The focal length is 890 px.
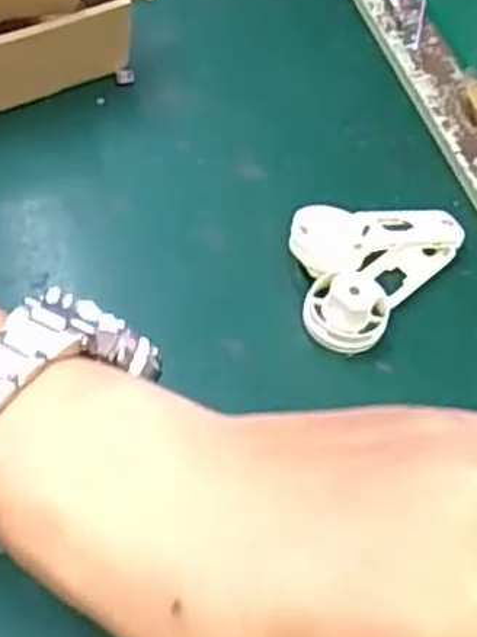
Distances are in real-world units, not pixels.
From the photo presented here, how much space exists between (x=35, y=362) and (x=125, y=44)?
0.979 feet

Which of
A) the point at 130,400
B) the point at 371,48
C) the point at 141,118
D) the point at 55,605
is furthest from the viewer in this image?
the point at 371,48

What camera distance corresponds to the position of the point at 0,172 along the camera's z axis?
0.46m

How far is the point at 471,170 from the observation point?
1.708ft

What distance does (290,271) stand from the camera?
17.72 inches

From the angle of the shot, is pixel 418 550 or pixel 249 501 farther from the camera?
pixel 249 501

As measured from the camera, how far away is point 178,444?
0.756ft

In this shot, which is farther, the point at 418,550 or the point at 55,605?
the point at 55,605

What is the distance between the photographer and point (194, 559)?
0.684ft

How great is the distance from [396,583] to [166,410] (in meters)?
0.08

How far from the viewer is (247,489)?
0.21 m

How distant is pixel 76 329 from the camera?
257mm

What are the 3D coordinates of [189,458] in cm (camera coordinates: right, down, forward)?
(-1.2, 3.5, 22.6)

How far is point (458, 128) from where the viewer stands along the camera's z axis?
53.5 cm

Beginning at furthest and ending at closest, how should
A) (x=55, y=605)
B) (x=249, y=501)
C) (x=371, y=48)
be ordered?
(x=371, y=48) → (x=55, y=605) → (x=249, y=501)

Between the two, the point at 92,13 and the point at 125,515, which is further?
the point at 92,13

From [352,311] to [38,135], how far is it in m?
0.20

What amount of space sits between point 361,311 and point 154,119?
0.554 feet

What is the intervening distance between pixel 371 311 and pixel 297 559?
24.3 centimetres

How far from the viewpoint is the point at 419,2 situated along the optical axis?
1.924 feet

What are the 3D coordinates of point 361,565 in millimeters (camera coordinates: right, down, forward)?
(25, 51, 192)

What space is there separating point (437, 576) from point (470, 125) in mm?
400

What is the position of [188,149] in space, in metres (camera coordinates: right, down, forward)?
(-0.028, -0.095, 0.488)
